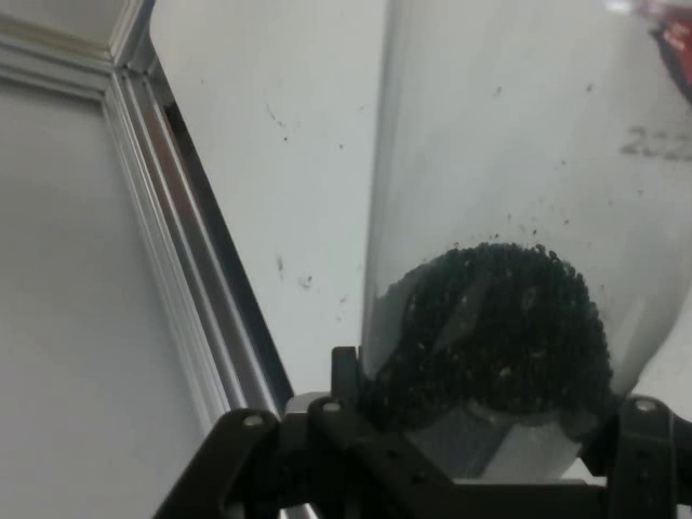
(1) Report the depth value at the spot at pixel (241, 173).
Solution: 55.3 cm
(2) Could you check if the spot at pixel (128, 343) is closer to the camera than 90 cm?
Solution: yes
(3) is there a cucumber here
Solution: no
(4) Find a rail and give the pixel.
Solution: (173, 250)
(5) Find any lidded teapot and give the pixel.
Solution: I can't spot any lidded teapot.
